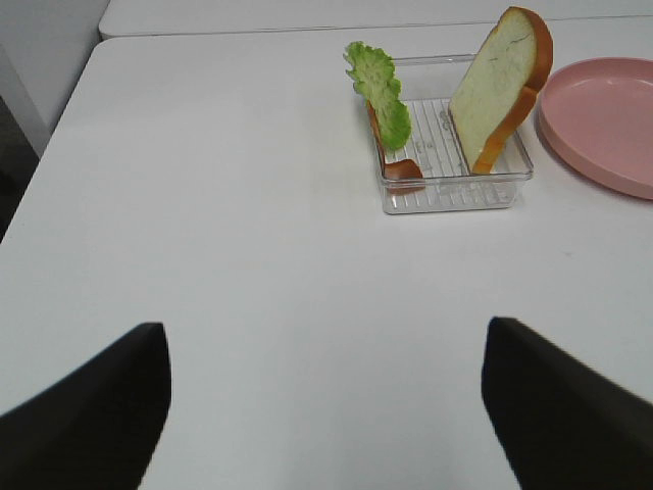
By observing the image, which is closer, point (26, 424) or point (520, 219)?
point (26, 424)

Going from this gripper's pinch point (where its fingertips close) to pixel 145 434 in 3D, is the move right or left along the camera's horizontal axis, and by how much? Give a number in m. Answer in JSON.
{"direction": "left", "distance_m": 0.037}

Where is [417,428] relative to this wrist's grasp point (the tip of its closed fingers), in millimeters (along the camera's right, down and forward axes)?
(64, 110, 228)

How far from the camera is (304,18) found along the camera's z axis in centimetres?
71.0

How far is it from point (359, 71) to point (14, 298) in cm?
37.5

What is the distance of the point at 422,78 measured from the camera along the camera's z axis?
568 mm

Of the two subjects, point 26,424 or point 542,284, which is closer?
point 26,424

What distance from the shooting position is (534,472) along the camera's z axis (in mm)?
98

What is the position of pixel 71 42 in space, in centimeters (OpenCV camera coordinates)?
(-31.9, -22.7, 64.1)

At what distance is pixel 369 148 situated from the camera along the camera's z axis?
21.06 inches

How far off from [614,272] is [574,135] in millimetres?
169

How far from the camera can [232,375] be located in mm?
375

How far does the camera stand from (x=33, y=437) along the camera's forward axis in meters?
0.072

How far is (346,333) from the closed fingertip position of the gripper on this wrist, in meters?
0.281

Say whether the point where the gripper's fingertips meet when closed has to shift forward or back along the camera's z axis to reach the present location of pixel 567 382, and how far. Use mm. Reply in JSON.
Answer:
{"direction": "back", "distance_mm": 33}

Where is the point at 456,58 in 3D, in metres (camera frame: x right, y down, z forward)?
(0.144, -0.179, 0.552)

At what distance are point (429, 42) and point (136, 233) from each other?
0.445 metres

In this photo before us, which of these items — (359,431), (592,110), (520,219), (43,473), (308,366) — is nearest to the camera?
(43,473)

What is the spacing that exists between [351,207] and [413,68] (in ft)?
0.619

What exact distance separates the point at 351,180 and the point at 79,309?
270mm

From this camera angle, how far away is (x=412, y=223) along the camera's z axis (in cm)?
46.8

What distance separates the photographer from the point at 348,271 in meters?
0.435

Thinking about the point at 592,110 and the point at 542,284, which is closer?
the point at 542,284

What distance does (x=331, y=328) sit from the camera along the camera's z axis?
1.308ft

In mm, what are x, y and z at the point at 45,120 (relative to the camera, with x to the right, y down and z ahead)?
(-314, -114, 573)

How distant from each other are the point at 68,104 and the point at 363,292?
421 mm

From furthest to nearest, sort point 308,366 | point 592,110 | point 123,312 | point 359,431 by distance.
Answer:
point 592,110, point 123,312, point 308,366, point 359,431
